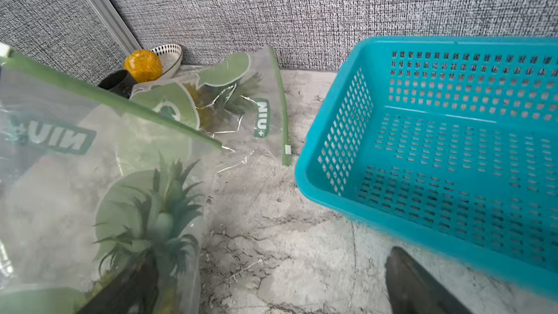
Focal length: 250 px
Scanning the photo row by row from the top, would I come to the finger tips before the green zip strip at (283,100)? No.
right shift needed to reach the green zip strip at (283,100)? yes
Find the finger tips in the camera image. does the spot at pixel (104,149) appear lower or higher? Higher.
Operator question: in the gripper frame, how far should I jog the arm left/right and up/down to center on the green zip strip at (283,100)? 0.014 m to the right, 0.081 m down.
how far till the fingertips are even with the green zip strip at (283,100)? Approx. 0.354 m.
